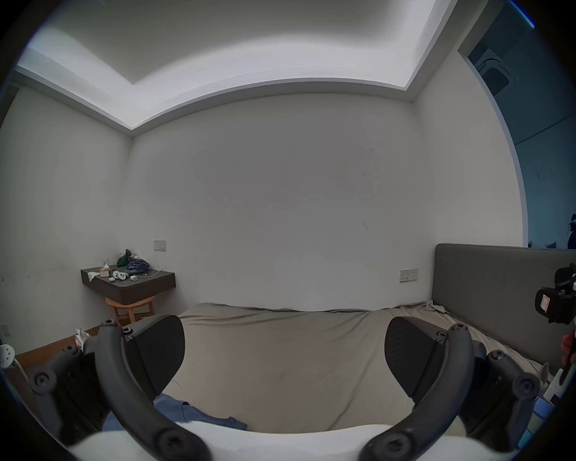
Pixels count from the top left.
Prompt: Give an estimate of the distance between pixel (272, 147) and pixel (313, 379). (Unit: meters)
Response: 1.532 meters.

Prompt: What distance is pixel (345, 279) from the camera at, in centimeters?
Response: 127.7 centimeters.

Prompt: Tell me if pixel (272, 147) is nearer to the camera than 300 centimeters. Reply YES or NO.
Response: YES.

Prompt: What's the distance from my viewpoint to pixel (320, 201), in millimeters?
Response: 1313 millimeters.

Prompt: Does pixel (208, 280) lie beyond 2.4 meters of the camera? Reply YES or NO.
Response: NO.

